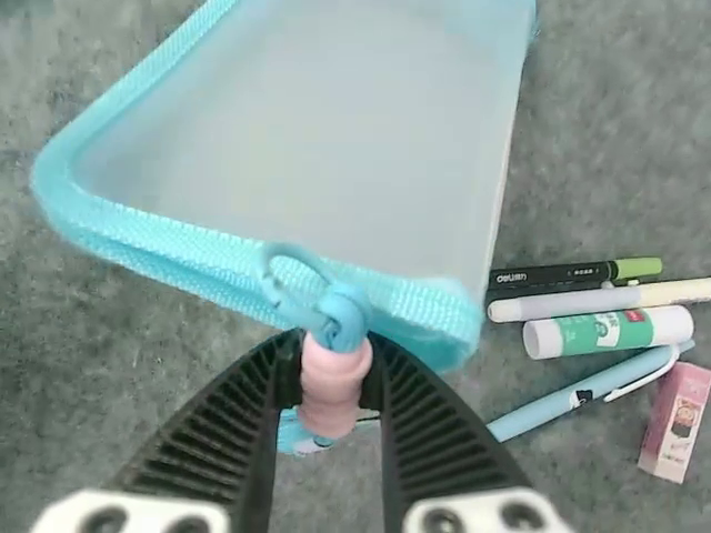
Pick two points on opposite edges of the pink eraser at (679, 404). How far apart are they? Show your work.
Real size: about 6.0 cm
Opposite edges: (658, 476), (692, 365)
Apparent size = sqrt((692 - 658)^2 + (476 - 365)^2) = 116 px
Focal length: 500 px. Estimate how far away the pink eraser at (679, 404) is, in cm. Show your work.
Depth = focal length * real size / apparent size = 500 * 6.0 / 116 = 25.9 cm
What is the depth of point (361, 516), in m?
0.25
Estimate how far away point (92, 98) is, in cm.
25.2
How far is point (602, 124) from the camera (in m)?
0.28
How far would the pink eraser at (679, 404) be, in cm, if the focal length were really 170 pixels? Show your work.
Depth = focal length * real size / apparent size = 170 * 6.0 / 116 = 8.8 cm
